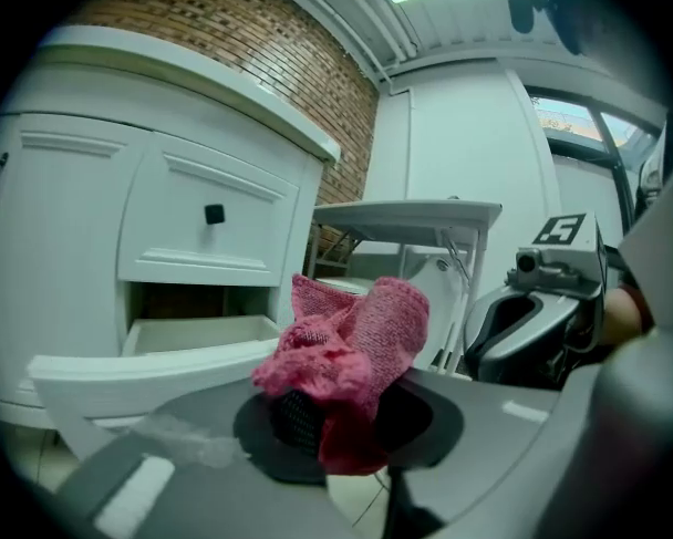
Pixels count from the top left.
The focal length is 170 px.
1. Say the depth of pixel (428, 290).
Around 533 millimeters.
2. Report the depth value at pixel (302, 204).
I'd say 362 millimeters.
3. Do you think pixel (342, 309) or the cloth near (351, 349) is closer to the camera?
The nearer one is the cloth near (351, 349).
4. How far does the camera sit from pixel (318, 308)?
That's 111 millimeters.
5. Of the two, pixel (412, 136) and pixel (294, 267), which is closest to the camera?
Pretty sure it's pixel (294, 267).
6. Depth reading at pixel (354, 168)?
Pixel (354, 168) sits about 1222 millimeters away.
7. How much is the distance from pixel (318, 308) to the cloth near (351, 349)?
Best guess: 46 millimeters.
